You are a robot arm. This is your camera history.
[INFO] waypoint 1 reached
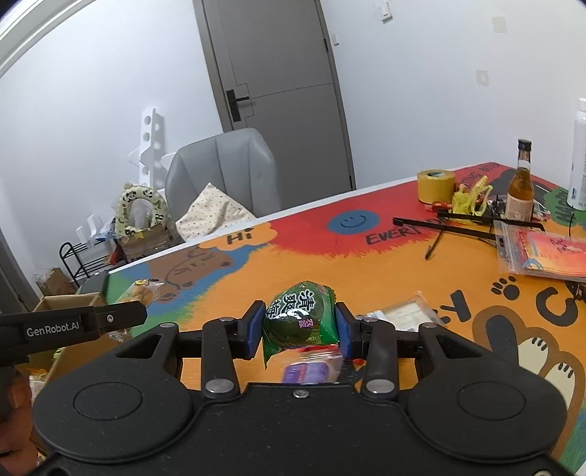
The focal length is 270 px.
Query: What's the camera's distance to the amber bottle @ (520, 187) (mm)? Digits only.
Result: 331
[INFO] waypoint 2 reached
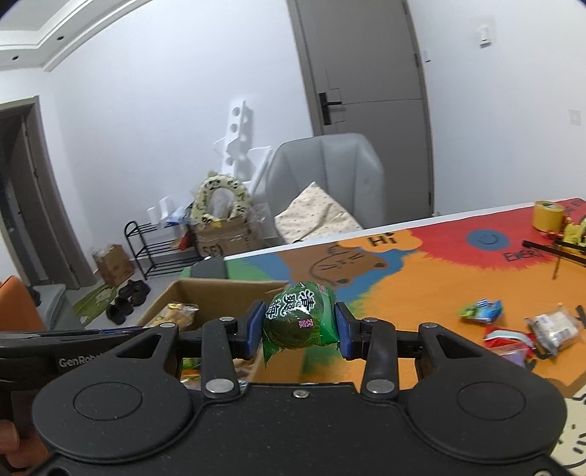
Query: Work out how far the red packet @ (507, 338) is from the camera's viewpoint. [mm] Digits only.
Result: 231
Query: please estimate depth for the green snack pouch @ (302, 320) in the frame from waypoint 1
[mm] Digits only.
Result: 120
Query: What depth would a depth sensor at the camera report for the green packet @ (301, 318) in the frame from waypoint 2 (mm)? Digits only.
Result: 119
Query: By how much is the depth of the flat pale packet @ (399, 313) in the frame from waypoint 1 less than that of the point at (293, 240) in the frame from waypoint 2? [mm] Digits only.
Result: 787
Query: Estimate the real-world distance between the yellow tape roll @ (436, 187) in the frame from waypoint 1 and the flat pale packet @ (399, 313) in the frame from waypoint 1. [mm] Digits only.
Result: 318
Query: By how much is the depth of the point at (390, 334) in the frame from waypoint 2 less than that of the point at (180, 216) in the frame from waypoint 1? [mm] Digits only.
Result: 935
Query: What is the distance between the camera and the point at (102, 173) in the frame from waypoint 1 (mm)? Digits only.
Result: 1620
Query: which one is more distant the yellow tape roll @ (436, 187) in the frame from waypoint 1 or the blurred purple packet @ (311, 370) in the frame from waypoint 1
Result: yellow tape roll
